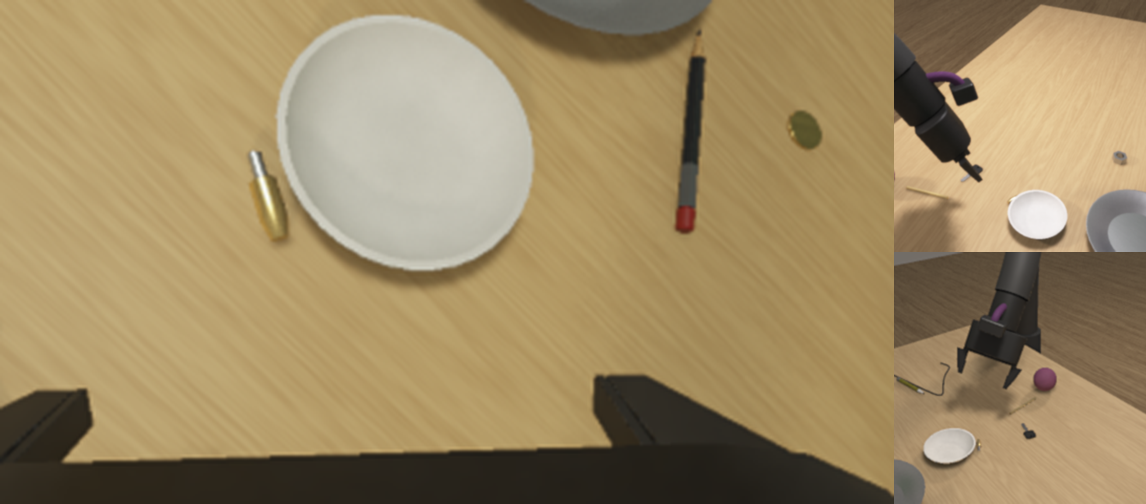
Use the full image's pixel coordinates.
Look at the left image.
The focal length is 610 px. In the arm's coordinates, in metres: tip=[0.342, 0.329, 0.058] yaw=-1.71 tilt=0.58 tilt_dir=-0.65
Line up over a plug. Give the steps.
Plug: pixel (268, 199)
Spot straight below the gripper: (272, 399)
Gap right in the image ≈ -0.003 m
Gap up in the image ≈ 0.068 m
Image right, in the arm's axes = (cos(yaw), sin(yaw)) = (cos(-1.71), sin(-1.71)) = (-0.139, -0.990)
Image up, in the arm's axes = (-sin(yaw), cos(yaw)) = (0.990, -0.139)
Move = gap right × image right + gap up × image up = -0.003 × (-0.139, -0.990) + 0.068 × (0.990, -0.139) = (0.068, -0.006) m
Target = tip + move = (0.342, 0.329) + (0.068, -0.006) = (0.410, 0.323) m
Length of the move = √(0.068² + (-0.006)²) = 0.068 m
Already lined up (within 0.02 m)? 0.068 ≥ 0.02, so no
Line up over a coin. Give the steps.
Coin: pixel (805, 129)
Spot straight below the gripper: (272, 399)
Gap right in the image ≈ 0.269 m
Gap up in the image ≈ 0.129 m
Image right, in the arm's axes = (cos(yaw), sin(yaw)) = (cos(-1.71), sin(-1.71)) = (-0.139, -0.990)
Image up, in the arm's axes = (-sin(yaw), cos(yaw)) = (0.990, -0.139)
Move = gap right × image right + gap up × image up = 0.269 × (-0.139, -0.990) + 0.129 × (0.990, -0.139) = (0.090, -0.284) m
Target = tip + move = (0.342, 0.329) + (0.090, -0.284) = (0.432, 0.045) m
Length of the move = √(0.090² + (-0.284)²) = 0.298 m
Already lined up (within 0.02 m)? 0.298 ≥ 0.02, so no
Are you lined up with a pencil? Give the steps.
Pencil: pixel (692, 139)
Spot straight below the gripper: (272, 399)
Gap right in the image ≈ 0.187 m
Gap up in the image ≈ 0.111 m
Image right, in the arm's axes = (cos(yaw), sin(yaw)) = (cos(-1.71), sin(-1.71)) = (-0.139, -0.990)
Image up, in the arm's axes = (-sin(yaw), cos(yaw)) = (0.990, -0.139)
Move = gap right × image right + gap up × image up = 0.187 × (-0.139, -0.990) + 0.111 × (0.990, -0.139) = (0.084, -0.201) m
Target = tip + move = (0.342, 0.329) + (0.084, -0.201) = (0.426, 0.128) m
Length of the move = √(0.084² + (-0.201)²) = 0.218 m
Lined up (within 0.02 m)? 0.218 ≥ 0.02, so no
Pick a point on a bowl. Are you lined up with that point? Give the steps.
Bowl: pixel (404, 142)
Spot straight below the gripper: (272, 399)
Gap right in the image ≈ 0.048 m
Gap up in the image ≈ 0.097 m
Image right, in the arm's axes = (cos(yaw), sin(yaw)) = (cos(-1.71), sin(-1.71)) = (-0.139, -0.990)
Image up, in the arm's axes = (-sin(yaw), cos(yaw)) = (0.990, -0.139)
Move = gap right × image right + gap up × image up = 0.048 × (-0.139, -0.990) + 0.097 × (0.990, -0.139) = (0.089, -0.061) m
Target = tip + move = (0.342, 0.329) + (0.089, -0.061) = (0.431, 0.268) m
Length of the move = √(0.089² + (-0.061)²) = 0.108 m
Lined up (within 0.02 m)? 0.108 ≥ 0.02, so no
